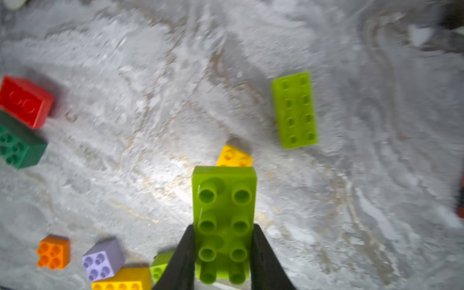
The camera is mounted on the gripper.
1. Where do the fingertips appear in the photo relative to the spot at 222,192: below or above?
Below.
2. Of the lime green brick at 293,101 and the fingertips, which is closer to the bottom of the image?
The fingertips.
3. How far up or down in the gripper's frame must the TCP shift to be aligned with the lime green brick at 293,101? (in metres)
0.051 metres up.
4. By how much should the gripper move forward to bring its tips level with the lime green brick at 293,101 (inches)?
3.8 inches.
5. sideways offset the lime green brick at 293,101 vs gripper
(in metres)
0.066 metres right.
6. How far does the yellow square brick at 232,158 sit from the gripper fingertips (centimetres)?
7.4 centimetres.
